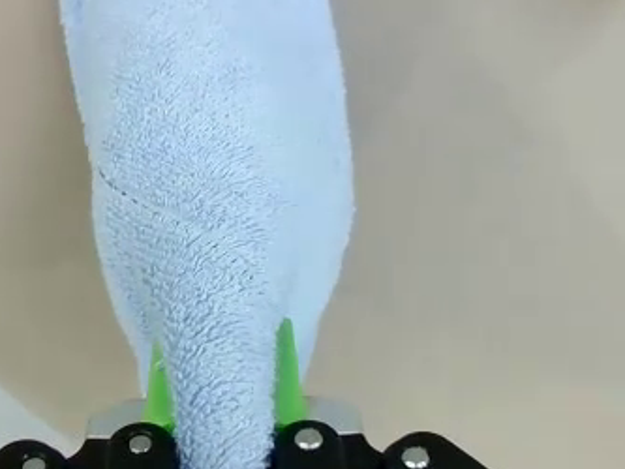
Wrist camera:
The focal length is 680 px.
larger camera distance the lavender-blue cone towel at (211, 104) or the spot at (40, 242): the spot at (40, 242)
